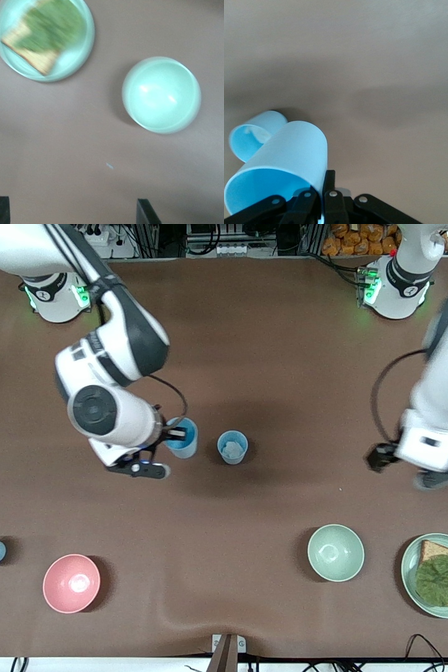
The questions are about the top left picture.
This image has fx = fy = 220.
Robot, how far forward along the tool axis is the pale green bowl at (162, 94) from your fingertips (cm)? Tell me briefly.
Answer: It's 29 centimeters.
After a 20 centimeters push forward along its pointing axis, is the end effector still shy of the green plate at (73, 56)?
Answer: Yep
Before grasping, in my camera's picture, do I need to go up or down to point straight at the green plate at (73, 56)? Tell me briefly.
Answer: Up from the camera's view.
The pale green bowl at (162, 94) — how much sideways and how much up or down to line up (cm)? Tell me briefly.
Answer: Translate 16 centimeters right and 11 centimeters up.
